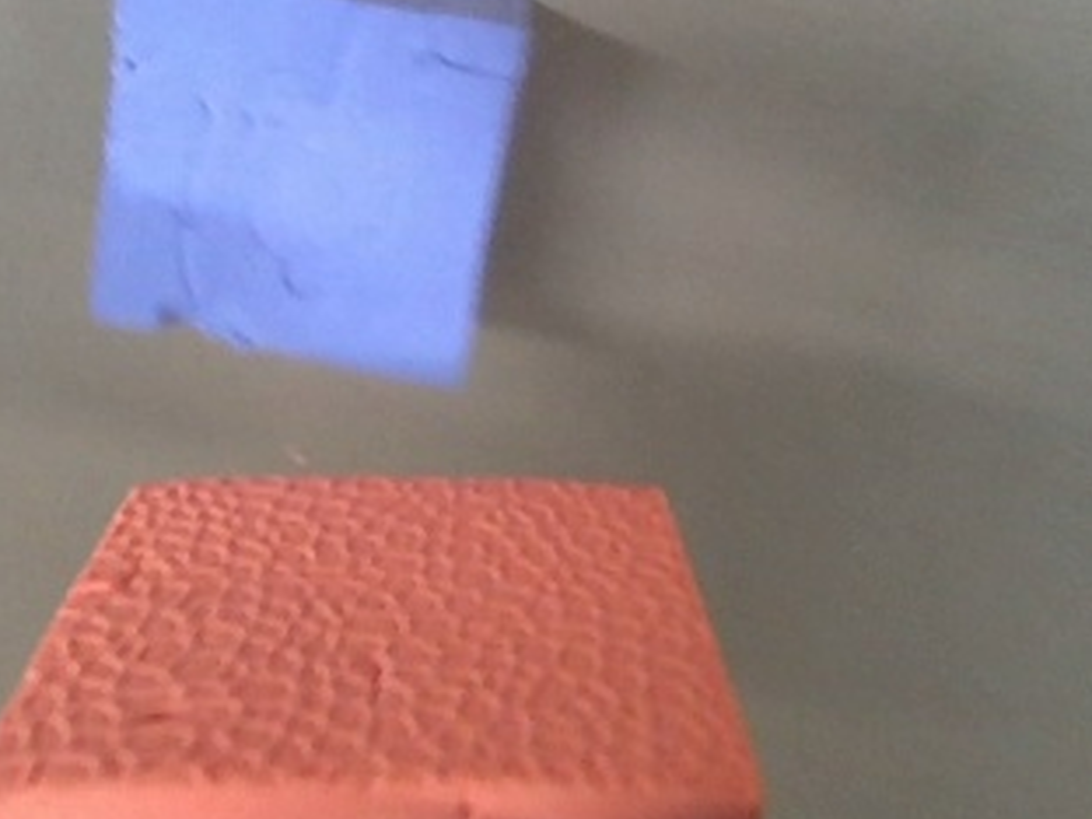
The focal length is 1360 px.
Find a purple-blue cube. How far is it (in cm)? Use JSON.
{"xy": [302, 155], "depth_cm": 20.8}
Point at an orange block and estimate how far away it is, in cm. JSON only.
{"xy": [365, 733], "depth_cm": 10.2}
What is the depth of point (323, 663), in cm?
11.1
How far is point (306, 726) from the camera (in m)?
0.102
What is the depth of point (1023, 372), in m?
0.274
